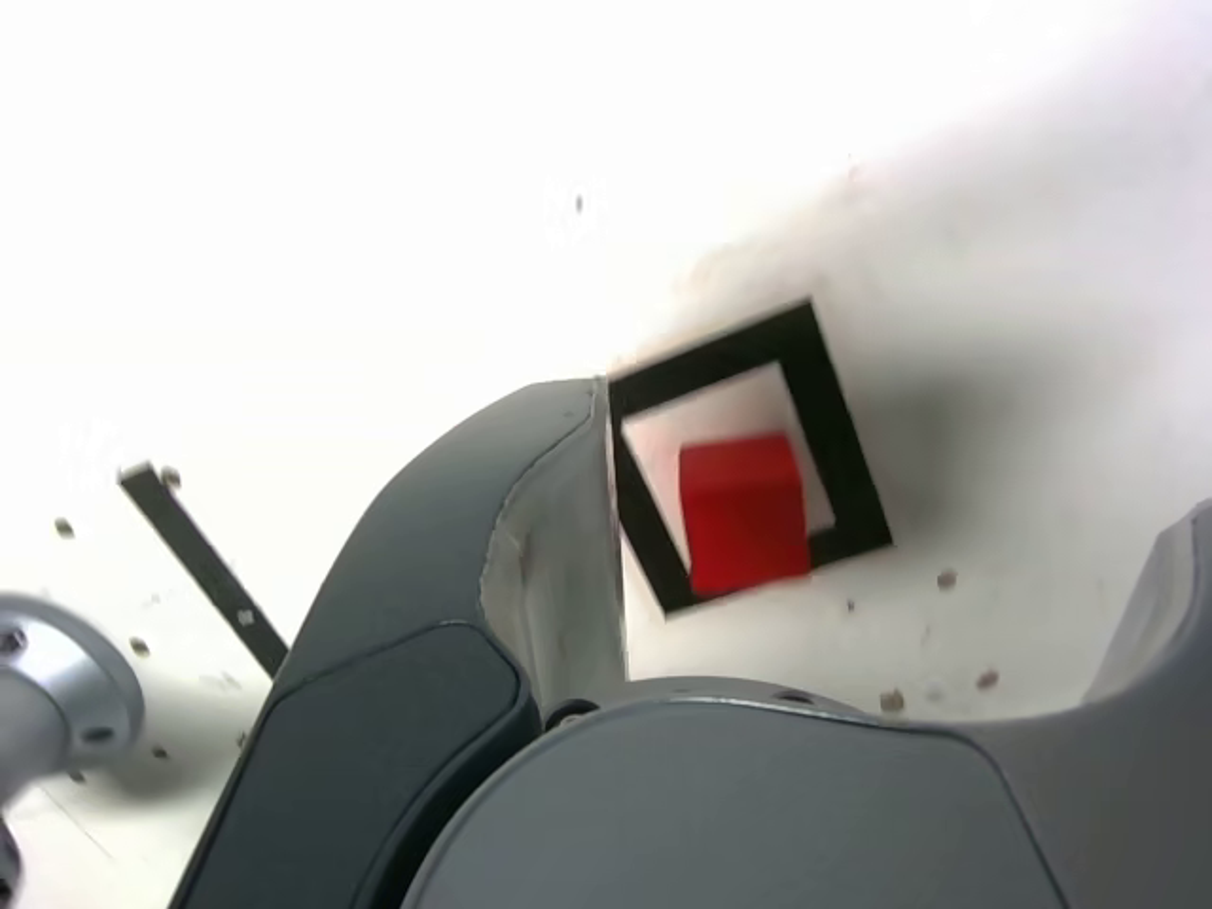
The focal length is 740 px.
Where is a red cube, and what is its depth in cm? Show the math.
Pixel: (739, 483)
Edges: (734, 439), (753, 586)
Apparent size = √((753 − 734)² + (586 − 439)²) = 148 px
Actual size ≈ 5.3 cm
Depth = focal length × actual size ÷ apparent size = 740 × 5.3 ÷ 148 = 26.5 cm
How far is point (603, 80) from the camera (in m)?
0.230
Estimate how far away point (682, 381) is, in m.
0.269
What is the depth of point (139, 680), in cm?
35.9
